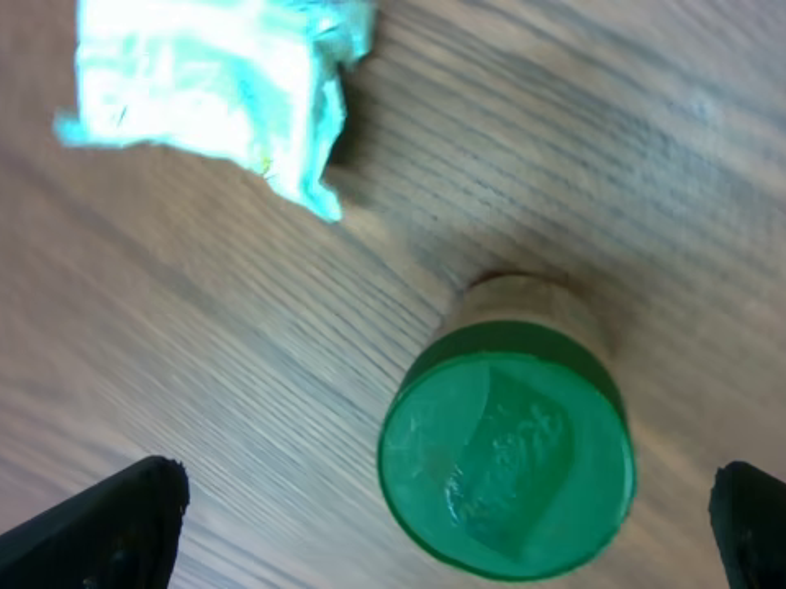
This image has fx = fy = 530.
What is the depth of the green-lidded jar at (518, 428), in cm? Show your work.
Real span ≈ 6.2 cm
Endpoints: (379, 462), (619, 404)
Span in pixels = sqrt((619 - 379)^2 + (462 - 404)^2) = 247 px
Distance from the camera = focal length * real span / span in pixels = 530 * 6.2 / 247 = 13.3 cm
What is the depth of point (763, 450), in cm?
20.7
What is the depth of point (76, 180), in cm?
22.6
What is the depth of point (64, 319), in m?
0.244
